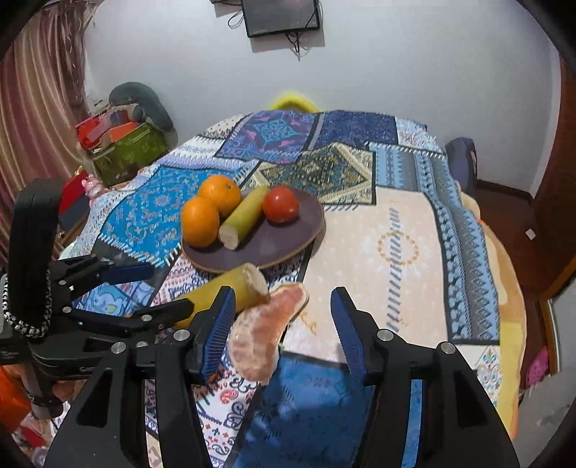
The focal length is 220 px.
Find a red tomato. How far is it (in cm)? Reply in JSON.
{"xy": [280, 207], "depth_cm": 27.8}
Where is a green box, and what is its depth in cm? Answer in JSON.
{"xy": [136, 150], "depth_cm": 119.2}
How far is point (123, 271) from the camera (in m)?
0.17
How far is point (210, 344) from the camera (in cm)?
7.5
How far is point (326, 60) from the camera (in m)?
0.91
